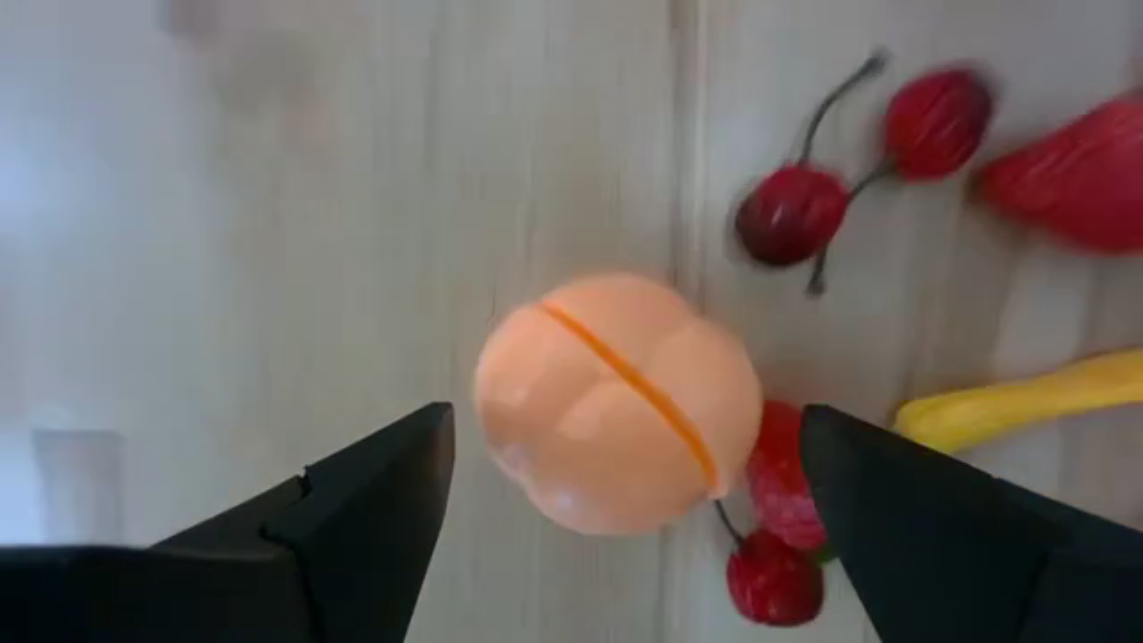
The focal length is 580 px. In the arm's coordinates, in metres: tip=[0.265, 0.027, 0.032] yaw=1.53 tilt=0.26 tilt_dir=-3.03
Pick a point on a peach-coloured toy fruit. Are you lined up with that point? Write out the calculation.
Peach-coloured toy fruit: at (617, 402)
Spot straight below the gripper: (629, 427)
Error right in the image ≈ -0.002 m
Error up in the image ≈ 0.007 m
Image right, in the arm's axes = (cos(yaw), sin(yaw)) = (cos(1.53), sin(1.53)) = (0.041, 0.999)
Image up, in the arm's axes = (-sin(yaw), cos(yaw)) = (-0.999, 0.041)
Move = error right × image right + error up × image up = -0.002 × (0.041, 0.999) + 0.007 × (-0.999, 0.041) = (-0.007, -0.002) m
Goal = tip + move = (0.265, 0.027) + (-0.007, -0.002) = (0.258, 0.025) m
Length of the move = √((-0.007)² + (-0.002)²) = 0.007 m
Lined up (within 0.02 m)? 0.007 < 0.02, so yes
